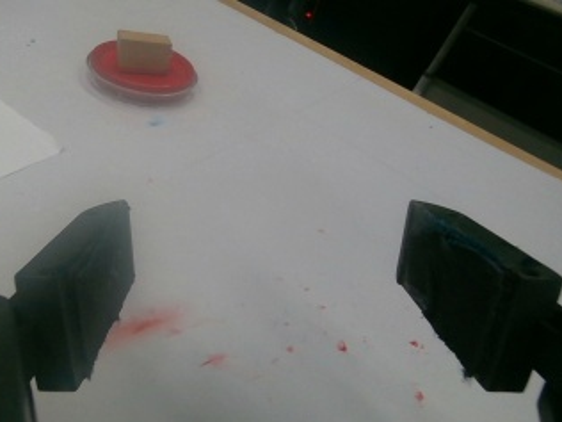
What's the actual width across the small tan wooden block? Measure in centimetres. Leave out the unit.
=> 4
